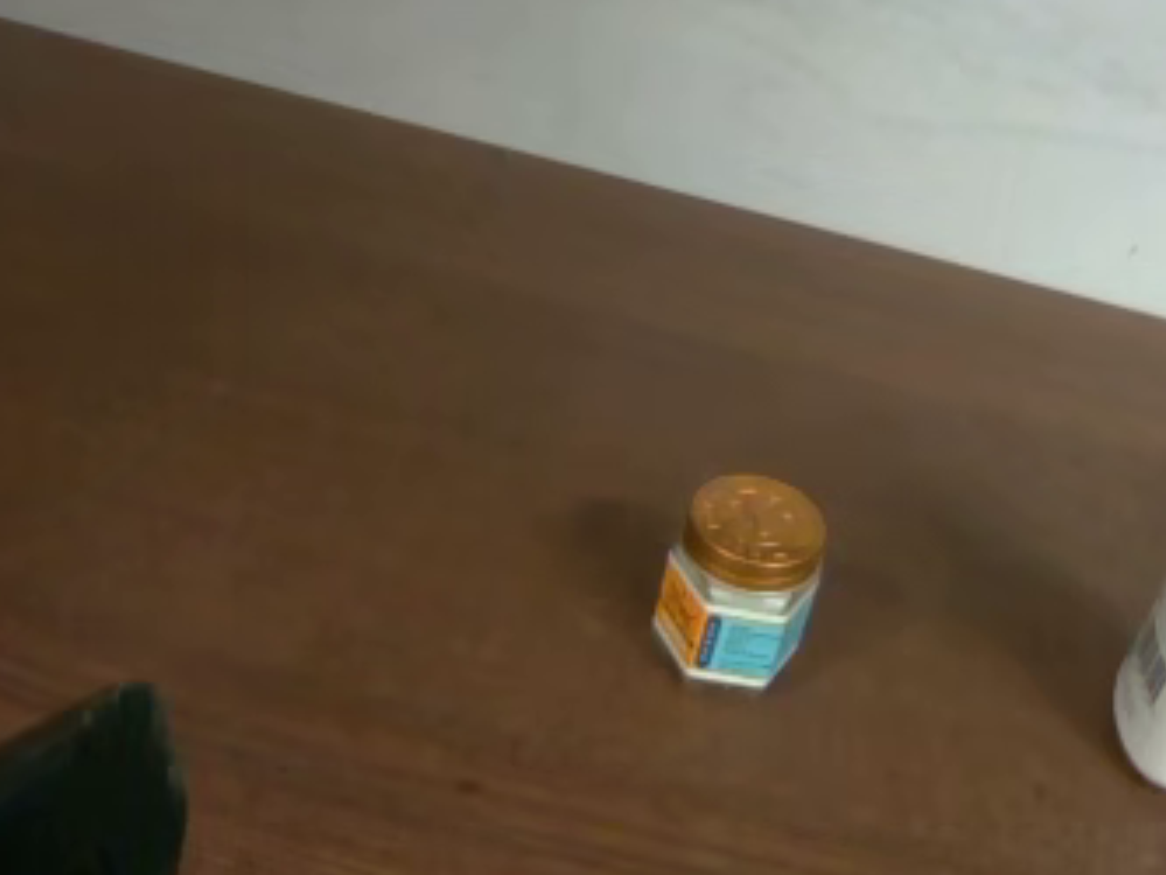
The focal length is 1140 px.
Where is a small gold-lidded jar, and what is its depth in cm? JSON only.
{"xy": [740, 589], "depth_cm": 30.3}
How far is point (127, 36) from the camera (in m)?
0.65
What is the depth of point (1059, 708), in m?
0.34
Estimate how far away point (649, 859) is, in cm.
27.3
